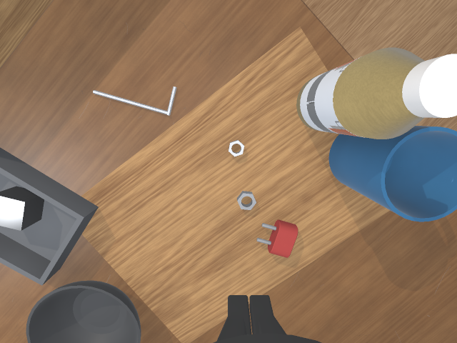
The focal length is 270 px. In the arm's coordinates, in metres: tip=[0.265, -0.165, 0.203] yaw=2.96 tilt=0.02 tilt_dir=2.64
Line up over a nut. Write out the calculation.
Nut: pixel (246, 206)
Where the gripper would land: (234, 200)
Error right in the picture ~ 0.014 m
Error up in the picture ~ -0.006 m
Picture right, in the arm's axes = (cos(yaw), sin(yaw)) = (cos(2.96), sin(2.96)) = (-0.984, 0.181)
Picture up, in the arm's axes = (-sin(yaw), cos(yaw)) = (-0.181, -0.984)
Move = error right * picture right + error up * picture up = 0.014 * (-0.984, 0.181) + (-0.006) * (-0.181, -0.984) = (-0.013, 0.008) m
Goal = tip + move = (0.265, -0.165) + (-0.013, 0.008) = (0.252, -0.157) m
Length of the move = sqrt((-0.013)**2 + 0.008**2) = 0.015 m
Lined up already (within 0.02 m)? 0.015 < 0.02, so yes
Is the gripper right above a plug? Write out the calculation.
Plug: pixel (280, 238)
Where the gripper would land: (234, 200)
Error right in the picture ~ 0.051 m
Error up in the picture ~ -0.038 m
Picture right, in the arm's axes = (cos(yaw), sin(yaw)) = (cos(2.96), sin(2.96)) = (-0.984, 0.181)
Picture up, in the arm's axes = (-sin(yaw), cos(yaw)) = (-0.181, -0.984)
Move = error right * picture right + error up * picture up = 0.051 * (-0.984, 0.181) + (-0.038) * (-0.181, -0.984) = (-0.043, 0.047) m
Goal = tip + move = (0.265, -0.165) + (-0.043, 0.047) = (0.222, -0.118) m
Length of the move = sqrt((-0.043)**2 + 0.047**2) = 0.064 m
Lined up (within 0.02 m)? 0.064 >= 0.02, so no
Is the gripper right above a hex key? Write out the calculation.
Hex key: pixel (140, 104)
Where the gripper would land: (234, 200)
Error right in the picture ~ -0.103 m
Error up in the picture ~ 0.110 m
Picture right, in the arm's axes = (cos(yaw), sin(yaw)) = (cos(2.96), sin(2.96)) = (-0.984, 0.181)
Picture up, in the arm's axes = (-sin(yaw), cos(yaw)) = (-0.181, -0.984)
Move = error right * picture right + error up * picture up = -0.103 * (-0.984, 0.181) + 0.110 * (-0.181, -0.984) = (0.081, -0.127) m
Goal = tip + move = (0.265, -0.165) + (0.081, -0.127) = (0.346, -0.292) m
Length of the move = sqrt(0.081**2 + (-0.127)**2) = 0.151 m
Lined up (within 0.02 m)? 0.151 >= 0.02, so no
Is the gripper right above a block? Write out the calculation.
Block: pixel (19, 208)
Where the gripper would land: (234, 200)
Error right in the picture ~ -0.225 m
Error up in the picture ~ 0.005 m (measured in the arm's xy plane; from this camera angle, the point appears below the landing spot)
Picture right, in the arm's axes = (cos(yaw), sin(yaw)) = (cos(2.96), sin(2.96)) = (-0.984, 0.181)
Picture up, in the arm's axes = (-sin(yaw), cos(yaw)) = (-0.181, -0.984)
Move = error right * picture right + error up * picture up = -0.225 * (-0.984, 0.181) + 0.005 * (-0.181, -0.984) = (0.220, -0.046) m
Goal = tip + move = (0.265, -0.165) + (0.220, -0.046) = (0.485, -0.211) m
Length of the move = sqrt(0.220**2 + (-0.046)**2) = 0.225 m
Lined up (within 0.02 m)? 0.225 >= 0.02, so no
